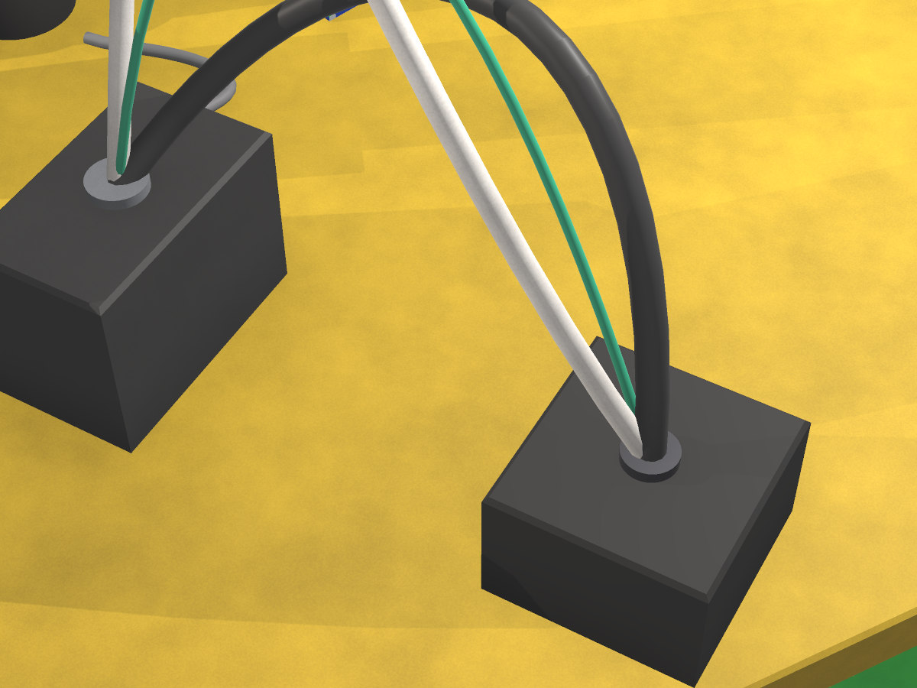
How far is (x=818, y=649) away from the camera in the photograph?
0.695m

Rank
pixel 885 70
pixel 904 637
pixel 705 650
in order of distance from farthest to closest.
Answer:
pixel 885 70 → pixel 904 637 → pixel 705 650

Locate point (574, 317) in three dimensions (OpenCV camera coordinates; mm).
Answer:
(51, -12, 809)

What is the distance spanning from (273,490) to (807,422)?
215 millimetres

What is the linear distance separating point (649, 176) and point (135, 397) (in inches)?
10.74

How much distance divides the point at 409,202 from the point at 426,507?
0.177 m

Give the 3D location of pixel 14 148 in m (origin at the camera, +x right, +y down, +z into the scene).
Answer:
(-0.213, -0.094, 0.885)

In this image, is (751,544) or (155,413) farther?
(155,413)

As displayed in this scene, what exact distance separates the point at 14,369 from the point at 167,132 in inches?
4.77

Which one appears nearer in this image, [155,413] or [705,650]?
[705,650]

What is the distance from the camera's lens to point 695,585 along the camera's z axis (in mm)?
643

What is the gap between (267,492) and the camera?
0.746 metres

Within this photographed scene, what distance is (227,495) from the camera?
74.5cm

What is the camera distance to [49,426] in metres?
0.770

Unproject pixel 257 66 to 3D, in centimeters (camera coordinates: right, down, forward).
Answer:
(-10.1, -13.9, 92.4)

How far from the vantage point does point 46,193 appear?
73.8 cm

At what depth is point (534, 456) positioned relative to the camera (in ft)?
2.237

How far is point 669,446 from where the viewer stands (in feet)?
2.226

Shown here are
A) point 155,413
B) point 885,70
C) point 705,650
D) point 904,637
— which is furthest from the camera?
point 885,70

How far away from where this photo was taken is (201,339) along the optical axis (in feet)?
2.543

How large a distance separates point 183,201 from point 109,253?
3.9 centimetres

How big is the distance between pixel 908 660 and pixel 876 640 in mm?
741

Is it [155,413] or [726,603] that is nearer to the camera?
[726,603]
